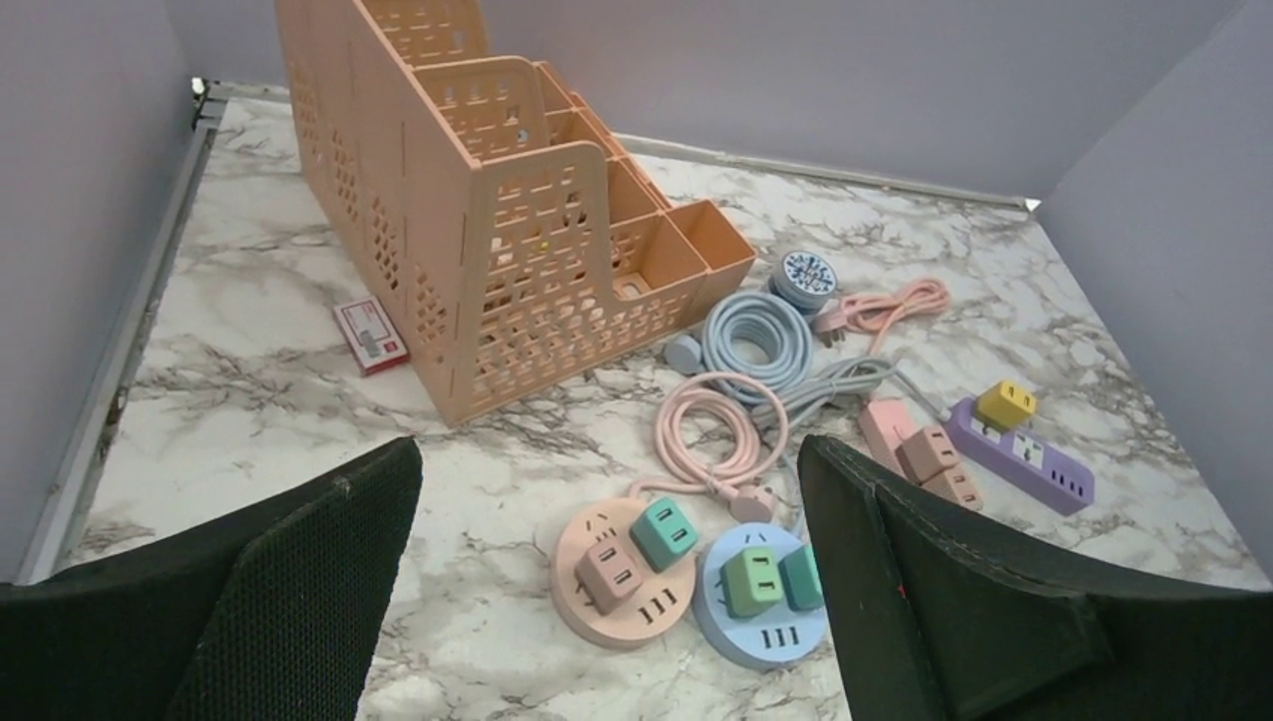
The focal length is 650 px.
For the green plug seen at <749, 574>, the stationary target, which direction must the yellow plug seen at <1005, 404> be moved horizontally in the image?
left
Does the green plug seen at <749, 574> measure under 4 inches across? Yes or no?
yes
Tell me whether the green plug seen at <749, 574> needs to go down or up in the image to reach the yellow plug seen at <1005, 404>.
up
